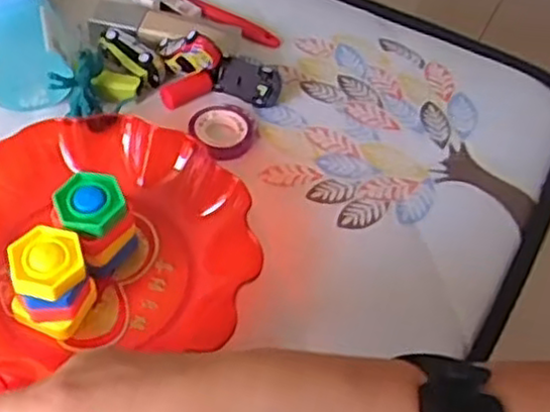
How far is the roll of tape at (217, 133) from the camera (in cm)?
56.0
